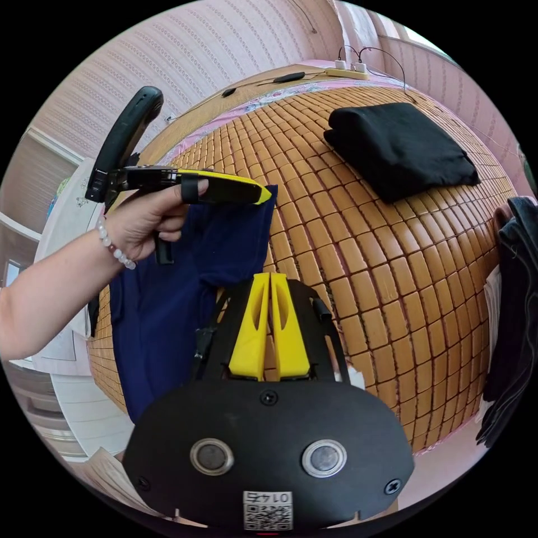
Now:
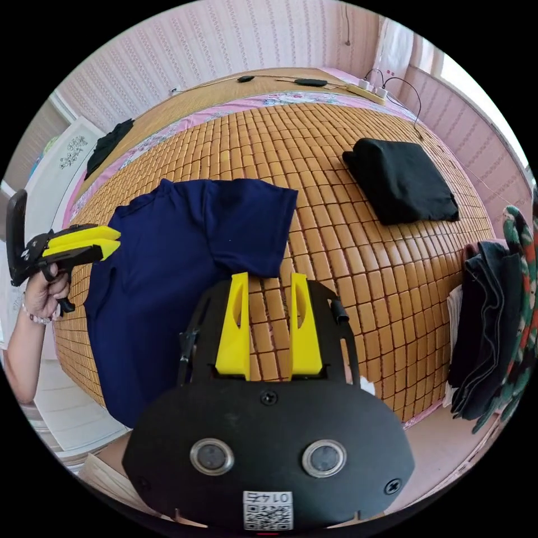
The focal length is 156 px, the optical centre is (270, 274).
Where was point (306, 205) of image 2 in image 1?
[288, 201]
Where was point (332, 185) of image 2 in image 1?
[316, 172]
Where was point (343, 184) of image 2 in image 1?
[330, 166]
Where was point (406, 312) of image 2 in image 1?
[432, 315]
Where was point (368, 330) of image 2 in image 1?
[378, 346]
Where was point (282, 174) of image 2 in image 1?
[261, 174]
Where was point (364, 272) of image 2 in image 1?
[367, 269]
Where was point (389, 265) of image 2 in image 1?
[402, 254]
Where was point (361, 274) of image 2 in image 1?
[363, 272]
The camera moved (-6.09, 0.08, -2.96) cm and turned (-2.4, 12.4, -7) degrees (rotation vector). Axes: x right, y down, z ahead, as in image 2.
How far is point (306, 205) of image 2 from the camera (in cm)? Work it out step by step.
Match in image 1: (288, 201)
Lens distortion: small
Without the rotation = (288, 201) rotated by (2.4, -12.4, 7) degrees = (264, 194)
Disparity in x = 264 - 306 = -42 px
Pixels from centre = 264 - 270 = -6 px
Depth = (focal length * move right - pixels from centre * move ahead) / disparity = (156 * (-6.09) - (-6) * (-2.96)) / (-42) = (-950.04 - 17.76) / (-42) = -967.8 / (-42) = 23.0 cm
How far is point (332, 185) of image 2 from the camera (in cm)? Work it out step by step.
Match in image 1: (316, 172)
Lens distortion: too large to triangulate
Depth by eye: about 22.8 cm
